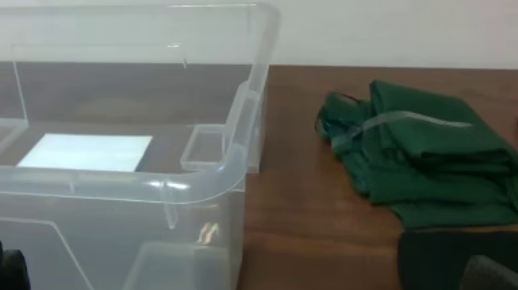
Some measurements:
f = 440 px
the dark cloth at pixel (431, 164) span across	16 centimeters.
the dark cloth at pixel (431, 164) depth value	34 centimeters.
